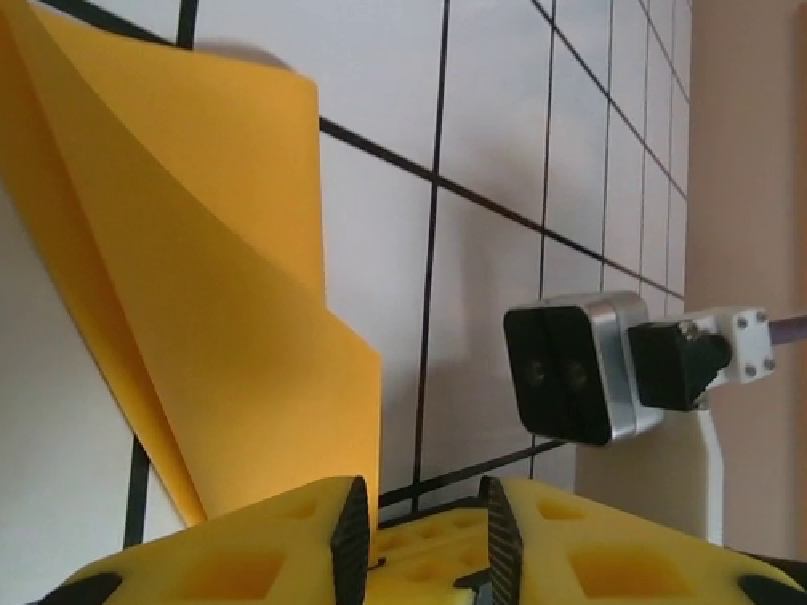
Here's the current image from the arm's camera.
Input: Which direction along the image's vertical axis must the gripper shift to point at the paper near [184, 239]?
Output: Up.
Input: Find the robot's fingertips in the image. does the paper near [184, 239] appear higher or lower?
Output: Higher.
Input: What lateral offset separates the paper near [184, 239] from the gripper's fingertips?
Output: Left: 4.5 cm.
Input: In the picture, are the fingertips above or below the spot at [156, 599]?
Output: Above.
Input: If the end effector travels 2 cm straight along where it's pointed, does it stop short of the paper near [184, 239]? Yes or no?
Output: Yes.
